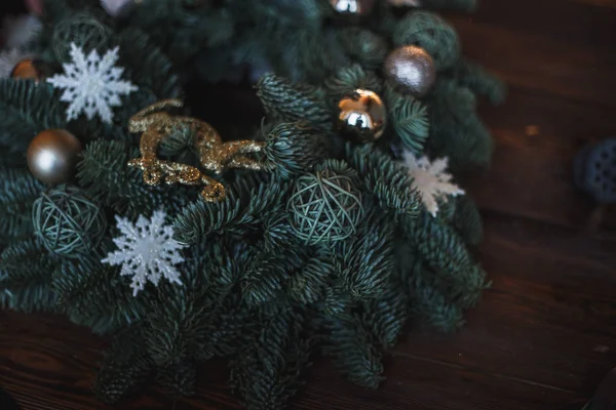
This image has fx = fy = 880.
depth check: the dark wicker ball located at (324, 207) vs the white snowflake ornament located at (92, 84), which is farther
The white snowflake ornament
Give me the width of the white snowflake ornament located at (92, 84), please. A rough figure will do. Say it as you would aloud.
Sixty-five millimetres
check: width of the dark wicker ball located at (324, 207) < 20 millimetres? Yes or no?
No
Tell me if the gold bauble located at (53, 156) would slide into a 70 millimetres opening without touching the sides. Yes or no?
Yes
